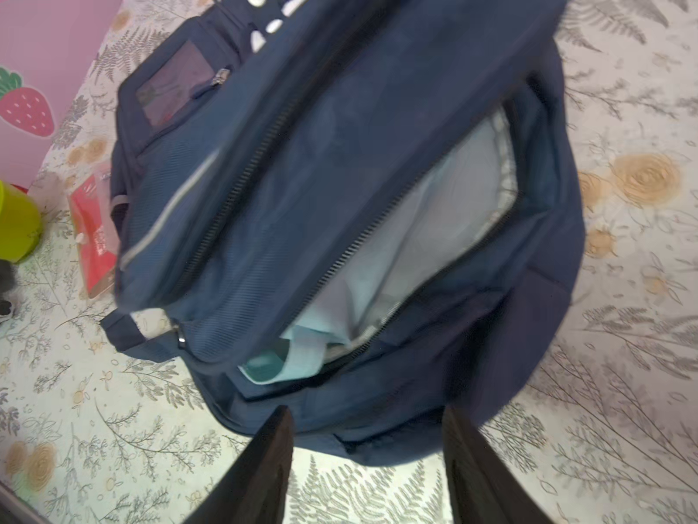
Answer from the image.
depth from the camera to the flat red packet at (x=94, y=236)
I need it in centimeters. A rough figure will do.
36cm

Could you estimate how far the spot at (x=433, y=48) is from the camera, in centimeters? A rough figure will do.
9cm

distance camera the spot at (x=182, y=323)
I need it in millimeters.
142mm

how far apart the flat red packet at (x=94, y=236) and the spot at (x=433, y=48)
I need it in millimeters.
425mm

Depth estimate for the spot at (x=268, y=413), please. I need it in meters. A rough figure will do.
0.16m

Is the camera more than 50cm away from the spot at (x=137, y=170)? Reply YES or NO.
NO

